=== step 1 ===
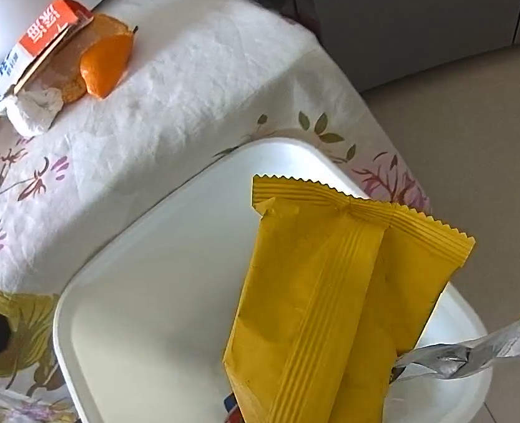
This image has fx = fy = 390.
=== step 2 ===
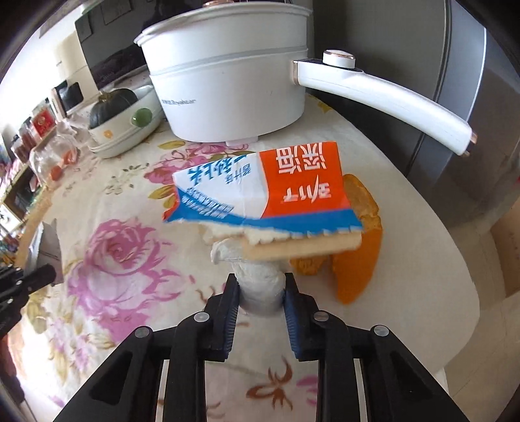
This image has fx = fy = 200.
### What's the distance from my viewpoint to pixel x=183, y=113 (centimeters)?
19.6 cm.

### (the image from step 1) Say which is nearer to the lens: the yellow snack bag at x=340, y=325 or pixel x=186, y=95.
The yellow snack bag at x=340, y=325.

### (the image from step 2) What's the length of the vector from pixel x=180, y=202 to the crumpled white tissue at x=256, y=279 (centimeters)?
7.0 cm.

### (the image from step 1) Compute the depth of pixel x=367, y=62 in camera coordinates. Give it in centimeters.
52.6 cm.

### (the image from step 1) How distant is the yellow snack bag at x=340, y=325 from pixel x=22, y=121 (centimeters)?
29.5 cm.

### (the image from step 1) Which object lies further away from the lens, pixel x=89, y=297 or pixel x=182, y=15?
Pixel x=182, y=15.

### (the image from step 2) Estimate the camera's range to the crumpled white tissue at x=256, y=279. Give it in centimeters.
10.7 cm.

